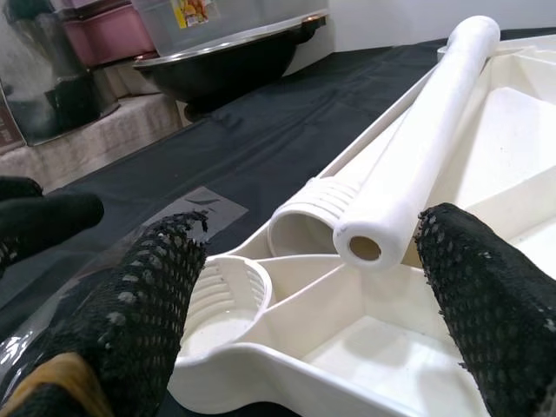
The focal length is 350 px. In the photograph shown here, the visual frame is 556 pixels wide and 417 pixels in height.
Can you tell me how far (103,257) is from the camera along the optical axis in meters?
0.260

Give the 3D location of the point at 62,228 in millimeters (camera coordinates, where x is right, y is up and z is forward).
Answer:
(-91, -10, 150)

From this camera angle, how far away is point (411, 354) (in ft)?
0.459

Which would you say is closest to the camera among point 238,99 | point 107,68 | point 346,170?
point 346,170

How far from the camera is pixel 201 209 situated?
290mm

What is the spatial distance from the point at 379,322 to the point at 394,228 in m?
0.056

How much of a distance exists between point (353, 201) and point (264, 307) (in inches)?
2.14

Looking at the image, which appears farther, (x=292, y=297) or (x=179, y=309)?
(x=292, y=297)

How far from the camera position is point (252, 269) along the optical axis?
156mm

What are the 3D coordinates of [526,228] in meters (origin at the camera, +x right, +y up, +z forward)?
(0.122, -0.011, 0.172)

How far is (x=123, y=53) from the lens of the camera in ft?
2.534

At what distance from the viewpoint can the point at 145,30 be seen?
28.35 inches

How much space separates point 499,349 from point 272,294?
92 millimetres

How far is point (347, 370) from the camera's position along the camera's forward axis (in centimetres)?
14.1

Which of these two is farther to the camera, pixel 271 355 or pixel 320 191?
pixel 320 191

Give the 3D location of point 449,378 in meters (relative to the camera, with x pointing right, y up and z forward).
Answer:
(0.063, -0.063, 0.129)

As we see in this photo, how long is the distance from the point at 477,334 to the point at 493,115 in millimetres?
280

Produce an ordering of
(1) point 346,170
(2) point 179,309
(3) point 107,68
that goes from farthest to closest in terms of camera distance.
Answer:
(3) point 107,68, (1) point 346,170, (2) point 179,309

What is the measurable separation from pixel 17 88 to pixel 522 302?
0.734 metres

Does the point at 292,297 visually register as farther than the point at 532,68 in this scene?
No

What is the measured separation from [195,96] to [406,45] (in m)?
0.402

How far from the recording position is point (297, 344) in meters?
0.146

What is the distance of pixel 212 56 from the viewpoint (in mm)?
575
